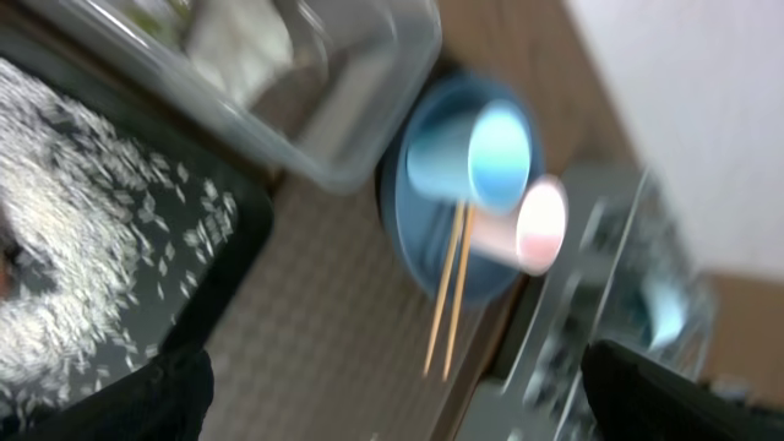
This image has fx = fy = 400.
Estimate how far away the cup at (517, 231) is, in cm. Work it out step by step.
True size ≈ 7.9 cm
Edge pixels: (505, 262), (538, 179)
Size in pixels = sqrt((538 - 505)^2 + (262 - 179)^2) = 89 px
Distance from the camera = focal length * true size / size in pixels = 400 * 7.9 / 89 = 35.5 cm
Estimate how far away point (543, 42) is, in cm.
48.7
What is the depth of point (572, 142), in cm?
55.4
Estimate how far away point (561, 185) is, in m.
0.534
